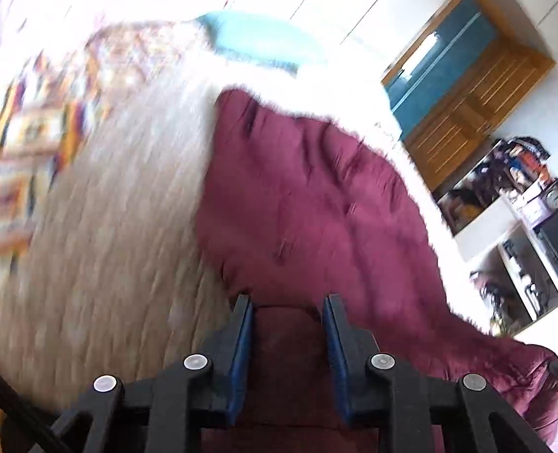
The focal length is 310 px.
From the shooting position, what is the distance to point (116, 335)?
0.731 feet

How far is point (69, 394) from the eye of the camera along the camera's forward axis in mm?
167

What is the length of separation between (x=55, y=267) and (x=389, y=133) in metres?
1.273

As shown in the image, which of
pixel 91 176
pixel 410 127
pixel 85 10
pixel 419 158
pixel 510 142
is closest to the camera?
pixel 91 176

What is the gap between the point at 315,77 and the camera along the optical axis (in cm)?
102.1

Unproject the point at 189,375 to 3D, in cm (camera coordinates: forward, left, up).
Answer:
(7.0, 2.3, -3.8)

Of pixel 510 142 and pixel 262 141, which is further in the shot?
pixel 510 142

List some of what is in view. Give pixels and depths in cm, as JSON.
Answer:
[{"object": "turquoise pillow", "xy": [258, 40], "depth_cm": 84.1}, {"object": "maroon quilted puffer jacket", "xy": [322, 211], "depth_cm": 46.8}, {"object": "beige white-spotted quilted blanket", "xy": [119, 251], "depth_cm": 27.3}]

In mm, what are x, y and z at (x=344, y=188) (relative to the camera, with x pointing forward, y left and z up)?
(500, -109, 63)

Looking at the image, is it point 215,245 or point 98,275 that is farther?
point 215,245

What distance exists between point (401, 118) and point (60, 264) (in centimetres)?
391.5

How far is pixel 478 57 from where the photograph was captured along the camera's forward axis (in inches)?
103.97

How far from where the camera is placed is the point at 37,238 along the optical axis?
0.732 feet

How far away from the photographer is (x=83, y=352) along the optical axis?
0.196 metres

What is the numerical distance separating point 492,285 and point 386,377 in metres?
2.144

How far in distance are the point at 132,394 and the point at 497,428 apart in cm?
9.0

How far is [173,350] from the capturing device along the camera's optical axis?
0.796 ft

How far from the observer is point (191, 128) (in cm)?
46.7
